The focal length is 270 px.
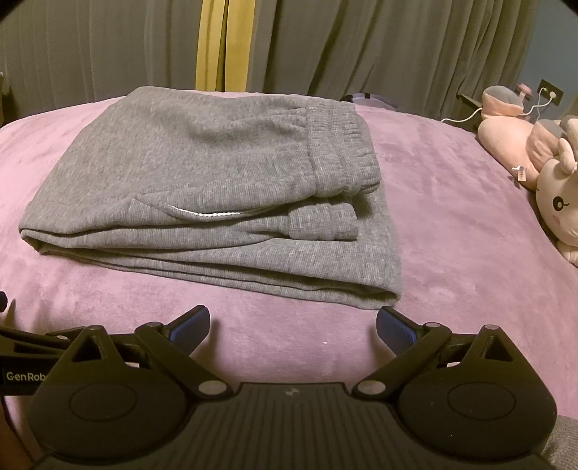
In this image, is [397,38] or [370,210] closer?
[370,210]

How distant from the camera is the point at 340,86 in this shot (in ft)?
3.441

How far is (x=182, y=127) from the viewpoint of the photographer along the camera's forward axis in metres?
0.234

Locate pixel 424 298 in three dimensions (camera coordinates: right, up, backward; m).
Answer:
(0.106, -0.045, -0.202)

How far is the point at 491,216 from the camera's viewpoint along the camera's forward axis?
299 mm

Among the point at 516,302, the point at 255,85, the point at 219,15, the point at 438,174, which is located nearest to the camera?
the point at 516,302

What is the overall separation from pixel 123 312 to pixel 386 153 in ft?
1.200

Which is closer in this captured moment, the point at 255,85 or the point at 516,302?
the point at 516,302

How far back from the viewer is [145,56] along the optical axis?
2.485 ft

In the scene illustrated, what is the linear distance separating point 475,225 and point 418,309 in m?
0.168

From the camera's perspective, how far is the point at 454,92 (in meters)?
1.071

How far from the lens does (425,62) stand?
0.958 metres

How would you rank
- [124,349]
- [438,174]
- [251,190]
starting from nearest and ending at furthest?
[124,349] < [251,190] < [438,174]

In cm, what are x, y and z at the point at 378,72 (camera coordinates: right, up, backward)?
(37.2, 76.5, -100.5)

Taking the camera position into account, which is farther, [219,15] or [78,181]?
[219,15]

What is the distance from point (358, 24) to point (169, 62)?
776mm

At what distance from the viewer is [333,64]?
96.1cm

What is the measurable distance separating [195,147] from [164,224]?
0.102m

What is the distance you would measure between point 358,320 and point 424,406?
13.9 centimetres

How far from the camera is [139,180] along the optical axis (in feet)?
0.648

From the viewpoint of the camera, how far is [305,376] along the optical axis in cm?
15.1

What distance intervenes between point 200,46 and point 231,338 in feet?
3.615

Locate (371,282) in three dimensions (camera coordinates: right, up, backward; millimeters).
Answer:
(47, -24, -161)
